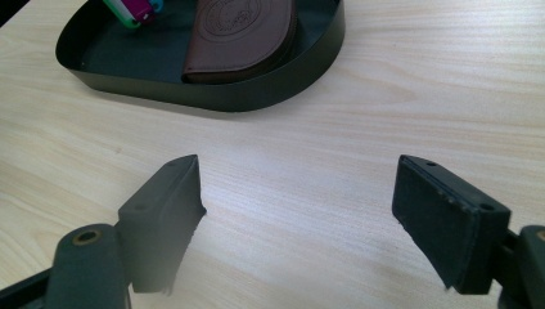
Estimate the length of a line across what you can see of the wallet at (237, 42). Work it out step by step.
Real size ~ 8.0 cm
Edges: (190, 42), (292, 42)
Apparent size = 292 - 190 = 102 px
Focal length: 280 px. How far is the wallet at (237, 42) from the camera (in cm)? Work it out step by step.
Depth = focal length * real size / apparent size = 280 * 8.0 / 102 = 22.0 cm
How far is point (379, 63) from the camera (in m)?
0.195
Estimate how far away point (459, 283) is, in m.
0.070
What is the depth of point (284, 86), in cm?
19.1
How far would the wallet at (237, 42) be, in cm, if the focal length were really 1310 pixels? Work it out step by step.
Depth = focal length * real size / apparent size = 1310 * 8.0 / 102 = 102.7 cm
